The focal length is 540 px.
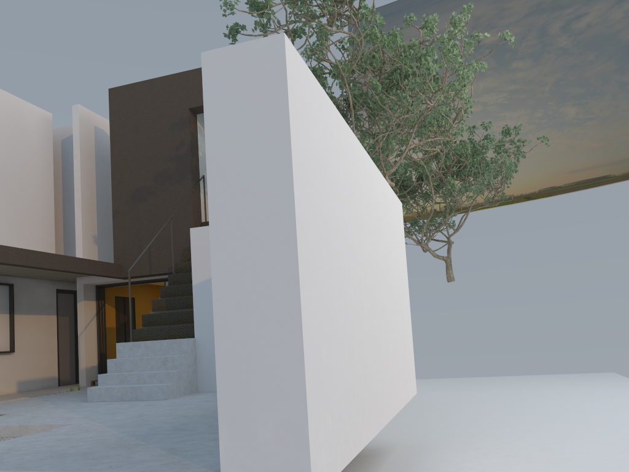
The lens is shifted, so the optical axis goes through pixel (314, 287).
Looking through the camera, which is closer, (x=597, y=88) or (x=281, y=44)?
(x=281, y=44)

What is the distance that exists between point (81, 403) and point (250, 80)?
538 cm

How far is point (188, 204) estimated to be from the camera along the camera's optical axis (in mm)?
9969

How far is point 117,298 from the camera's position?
39.2ft

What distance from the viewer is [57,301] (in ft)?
37.3

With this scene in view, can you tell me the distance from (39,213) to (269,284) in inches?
395

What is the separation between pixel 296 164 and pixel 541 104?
18240mm

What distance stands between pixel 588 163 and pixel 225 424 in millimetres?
17842

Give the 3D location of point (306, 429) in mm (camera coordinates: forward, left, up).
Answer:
(2640, 37, -694)

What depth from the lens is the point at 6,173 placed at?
1037cm

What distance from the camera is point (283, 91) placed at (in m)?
2.79

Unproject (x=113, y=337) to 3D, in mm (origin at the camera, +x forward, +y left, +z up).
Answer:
(11702, 4328, -1074)

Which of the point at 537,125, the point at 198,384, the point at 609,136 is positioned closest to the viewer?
the point at 198,384

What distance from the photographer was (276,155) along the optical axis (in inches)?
109

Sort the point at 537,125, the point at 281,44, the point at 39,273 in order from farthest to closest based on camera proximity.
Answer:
the point at 537,125, the point at 39,273, the point at 281,44

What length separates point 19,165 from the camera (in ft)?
35.0

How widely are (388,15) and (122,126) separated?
15091 millimetres

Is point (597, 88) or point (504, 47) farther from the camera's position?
point (504, 47)

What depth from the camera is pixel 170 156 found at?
33.3 feet

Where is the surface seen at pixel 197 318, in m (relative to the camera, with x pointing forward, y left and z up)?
(7.37, 1.59, -0.43)

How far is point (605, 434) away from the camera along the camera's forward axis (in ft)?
21.6

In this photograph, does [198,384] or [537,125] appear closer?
[198,384]

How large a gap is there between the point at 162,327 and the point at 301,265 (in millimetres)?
5450
